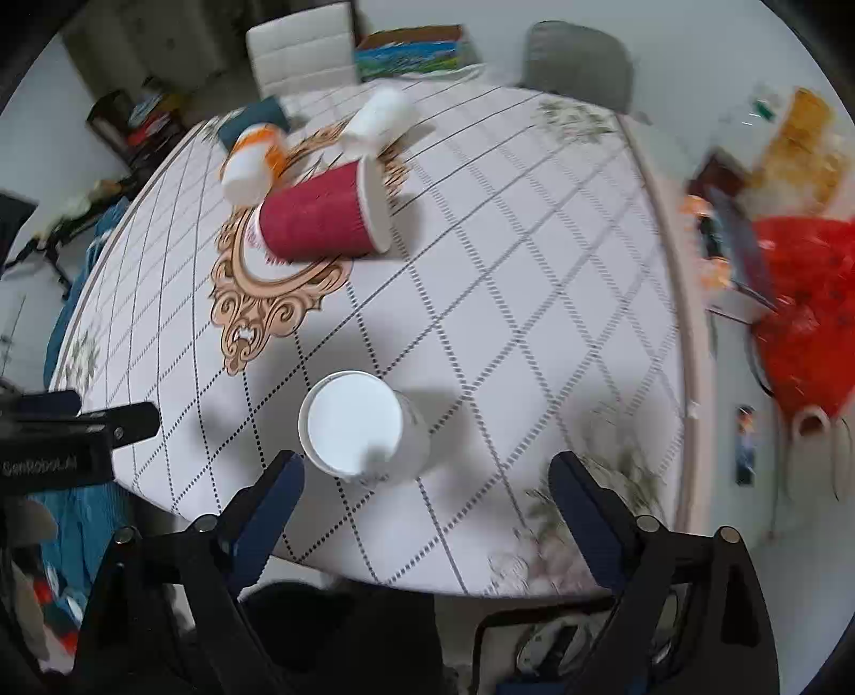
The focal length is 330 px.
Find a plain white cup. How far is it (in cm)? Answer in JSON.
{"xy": [360, 430], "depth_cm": 15.4}
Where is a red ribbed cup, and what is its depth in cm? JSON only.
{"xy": [336, 213], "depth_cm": 22.9}
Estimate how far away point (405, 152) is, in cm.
34.4
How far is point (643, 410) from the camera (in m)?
0.23
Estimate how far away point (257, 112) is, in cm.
32.8
